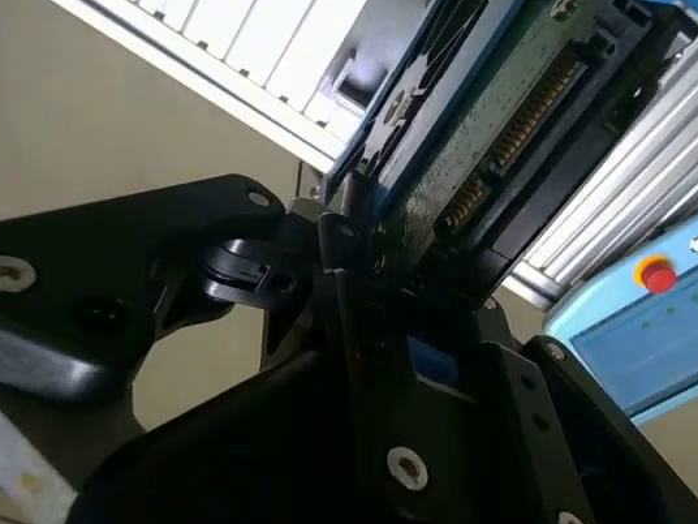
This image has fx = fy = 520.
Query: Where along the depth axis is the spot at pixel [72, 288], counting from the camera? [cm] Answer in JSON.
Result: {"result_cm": 7.3}
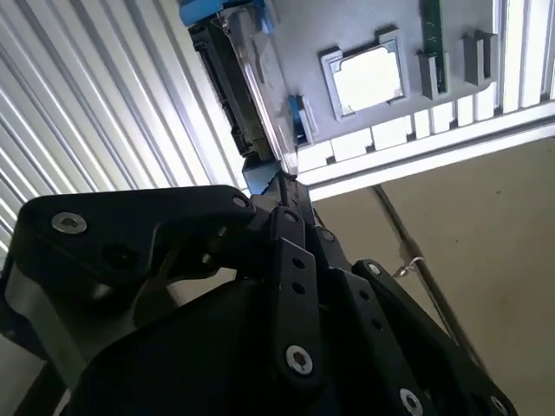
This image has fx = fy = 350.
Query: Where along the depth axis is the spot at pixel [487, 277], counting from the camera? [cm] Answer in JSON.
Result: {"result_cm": 144.6}
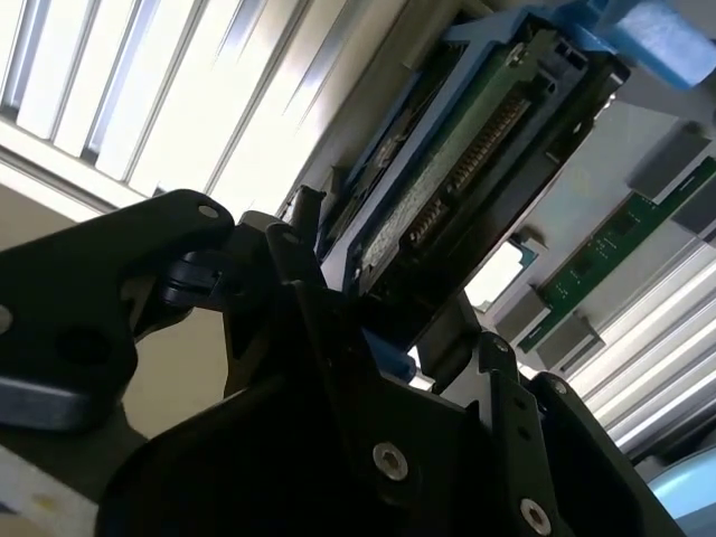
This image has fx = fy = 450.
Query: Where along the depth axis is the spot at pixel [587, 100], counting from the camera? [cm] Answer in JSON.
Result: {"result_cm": 9.4}
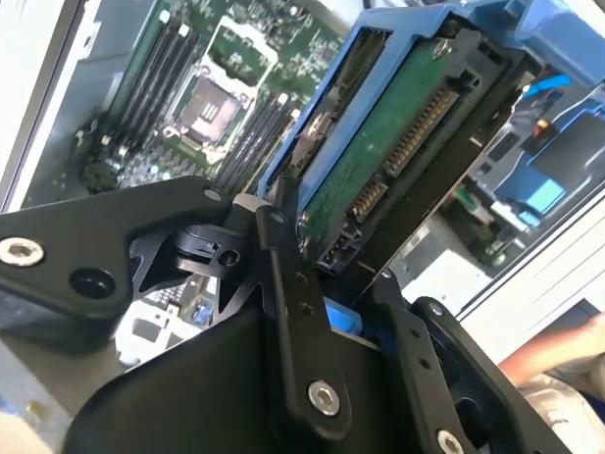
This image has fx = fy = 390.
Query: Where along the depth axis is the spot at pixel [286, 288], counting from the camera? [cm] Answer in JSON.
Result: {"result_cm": 8.7}
